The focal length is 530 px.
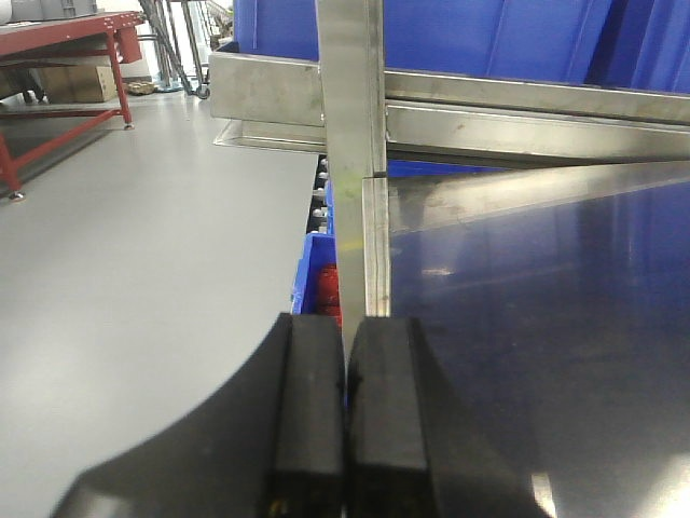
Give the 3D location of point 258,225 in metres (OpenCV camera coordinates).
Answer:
(-0.313, -0.044, 2.245)

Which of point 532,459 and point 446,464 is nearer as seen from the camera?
point 446,464

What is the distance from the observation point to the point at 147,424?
54.06 inches

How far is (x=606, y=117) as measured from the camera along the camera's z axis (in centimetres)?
59.3

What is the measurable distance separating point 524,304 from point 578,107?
327 millimetres

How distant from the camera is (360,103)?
1.811ft

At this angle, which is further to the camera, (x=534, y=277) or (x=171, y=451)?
(x=534, y=277)

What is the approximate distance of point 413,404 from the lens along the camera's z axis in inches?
3.35

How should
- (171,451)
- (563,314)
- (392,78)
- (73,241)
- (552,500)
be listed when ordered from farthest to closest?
(73,241), (392,78), (563,314), (552,500), (171,451)

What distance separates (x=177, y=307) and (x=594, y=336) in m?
1.514

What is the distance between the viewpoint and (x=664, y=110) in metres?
0.586

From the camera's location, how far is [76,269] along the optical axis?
5.844 ft

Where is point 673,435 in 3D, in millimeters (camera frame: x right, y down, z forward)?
(165, 97, 258)

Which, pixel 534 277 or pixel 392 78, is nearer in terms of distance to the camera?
pixel 534 277

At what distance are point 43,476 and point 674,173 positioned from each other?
138.2 cm

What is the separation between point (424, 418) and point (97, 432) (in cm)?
141.9

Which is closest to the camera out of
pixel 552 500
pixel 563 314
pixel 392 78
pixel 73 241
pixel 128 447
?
pixel 552 500

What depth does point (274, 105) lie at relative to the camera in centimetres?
59.9

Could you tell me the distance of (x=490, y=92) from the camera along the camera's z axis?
590 mm

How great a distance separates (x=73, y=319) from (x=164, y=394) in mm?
408

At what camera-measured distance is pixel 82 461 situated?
133.2 cm

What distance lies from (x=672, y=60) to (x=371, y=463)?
74.0 centimetres

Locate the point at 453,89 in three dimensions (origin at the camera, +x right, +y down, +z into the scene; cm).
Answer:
(13.4, -16.3, 59.4)
